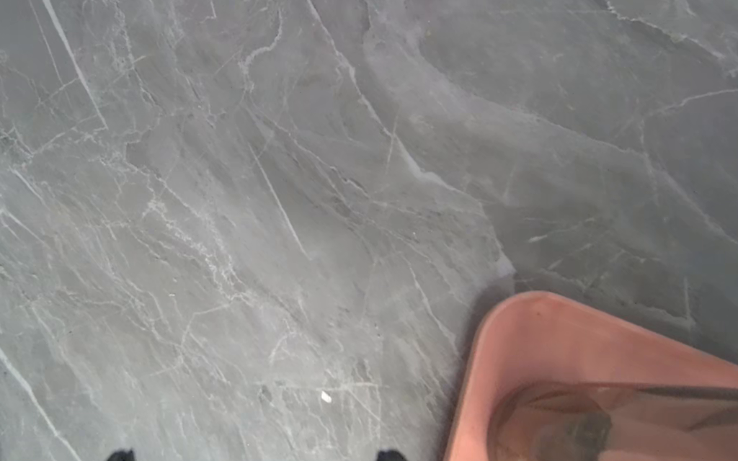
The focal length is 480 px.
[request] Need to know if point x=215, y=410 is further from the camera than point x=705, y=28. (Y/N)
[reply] N
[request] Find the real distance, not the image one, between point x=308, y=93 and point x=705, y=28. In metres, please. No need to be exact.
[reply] 0.25 m
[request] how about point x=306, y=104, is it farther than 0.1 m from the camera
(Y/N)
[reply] Y
